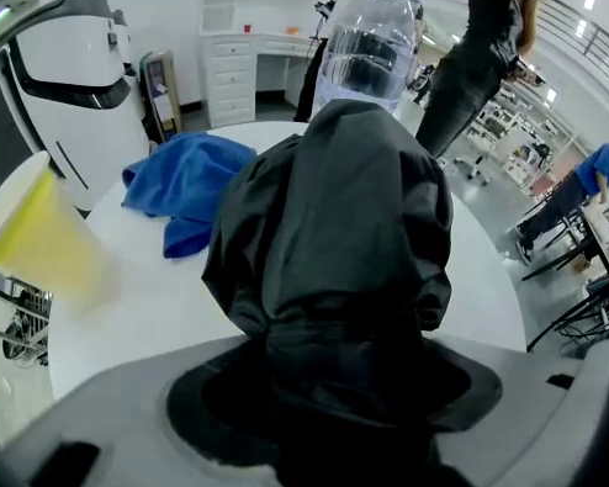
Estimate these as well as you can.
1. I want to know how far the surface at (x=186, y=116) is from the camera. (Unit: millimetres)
Around 1436 mm
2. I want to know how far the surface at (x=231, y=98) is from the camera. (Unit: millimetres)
Around 1295 mm
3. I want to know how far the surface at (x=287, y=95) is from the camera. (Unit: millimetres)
Around 1928 mm
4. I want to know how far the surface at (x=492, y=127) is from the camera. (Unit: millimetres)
Around 2087 mm
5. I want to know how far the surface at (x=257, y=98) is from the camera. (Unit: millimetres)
Around 1856 mm
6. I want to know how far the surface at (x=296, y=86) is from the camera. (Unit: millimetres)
Around 1735 mm
